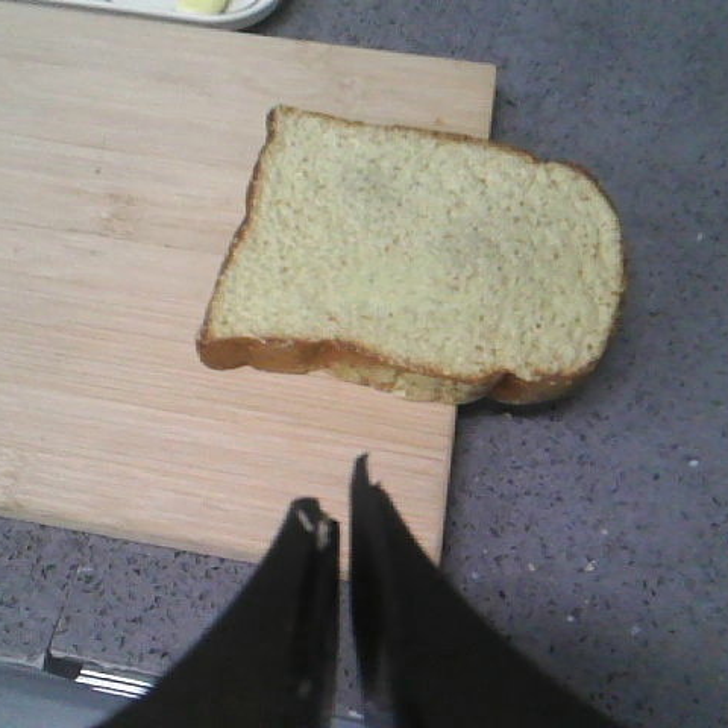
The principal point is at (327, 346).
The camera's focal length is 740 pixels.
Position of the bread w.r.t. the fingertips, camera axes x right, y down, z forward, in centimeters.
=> 3.5, -6.1, 15.0
